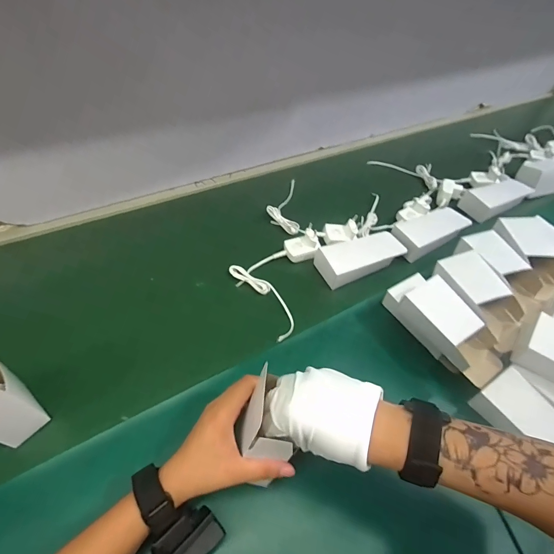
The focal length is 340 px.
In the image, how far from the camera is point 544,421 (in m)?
0.400

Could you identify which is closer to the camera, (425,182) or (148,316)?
(148,316)

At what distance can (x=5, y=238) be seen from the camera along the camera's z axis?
1.917 ft

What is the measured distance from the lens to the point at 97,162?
67.6 centimetres

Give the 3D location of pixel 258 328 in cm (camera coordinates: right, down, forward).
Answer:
(-3.2, 9.1, 59.4)

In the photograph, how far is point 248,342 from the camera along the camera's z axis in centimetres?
59.1

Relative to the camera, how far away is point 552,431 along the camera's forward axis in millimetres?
394

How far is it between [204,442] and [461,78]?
1.231m

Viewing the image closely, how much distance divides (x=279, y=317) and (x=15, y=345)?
381 millimetres

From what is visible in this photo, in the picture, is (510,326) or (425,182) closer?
(510,326)

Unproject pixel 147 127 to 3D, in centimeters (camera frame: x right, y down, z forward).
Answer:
(-27.6, -31.9, 71.5)

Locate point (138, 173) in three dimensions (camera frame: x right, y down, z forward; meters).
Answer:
(-0.303, -0.226, 0.737)

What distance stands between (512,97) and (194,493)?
1.498 meters

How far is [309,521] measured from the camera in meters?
0.370

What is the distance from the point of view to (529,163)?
2.676 feet

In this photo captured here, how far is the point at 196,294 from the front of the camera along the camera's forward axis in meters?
0.581

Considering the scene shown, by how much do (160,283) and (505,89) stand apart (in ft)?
4.160

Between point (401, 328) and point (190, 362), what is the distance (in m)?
0.349

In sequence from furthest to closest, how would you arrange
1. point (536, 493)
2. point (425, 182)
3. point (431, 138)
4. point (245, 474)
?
point (431, 138)
point (425, 182)
point (245, 474)
point (536, 493)

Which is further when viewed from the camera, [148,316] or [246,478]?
[148,316]

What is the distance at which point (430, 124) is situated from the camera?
1017 millimetres

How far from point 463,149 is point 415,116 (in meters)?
0.211

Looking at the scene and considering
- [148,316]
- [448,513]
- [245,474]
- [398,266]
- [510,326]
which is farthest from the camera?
[398,266]
